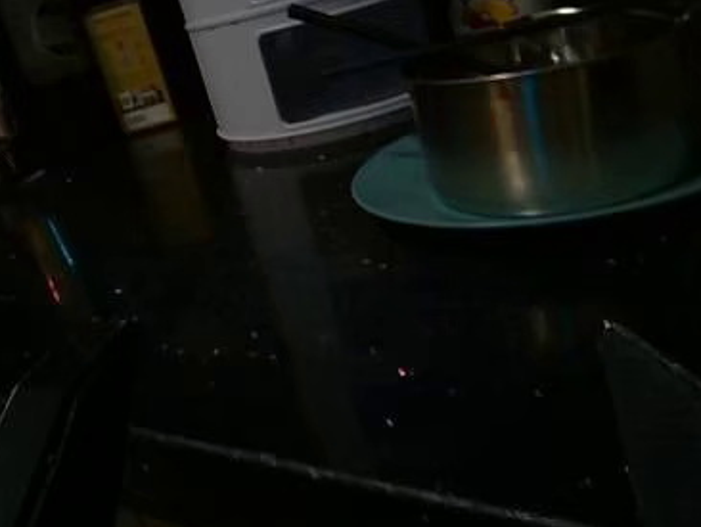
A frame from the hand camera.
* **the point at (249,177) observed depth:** 0.55 m
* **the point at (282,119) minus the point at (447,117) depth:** 0.23 m
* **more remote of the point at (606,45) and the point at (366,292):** The point at (606,45)
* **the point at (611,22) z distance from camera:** 0.38 m
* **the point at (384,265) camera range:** 0.34 m
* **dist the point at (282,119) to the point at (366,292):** 0.31 m
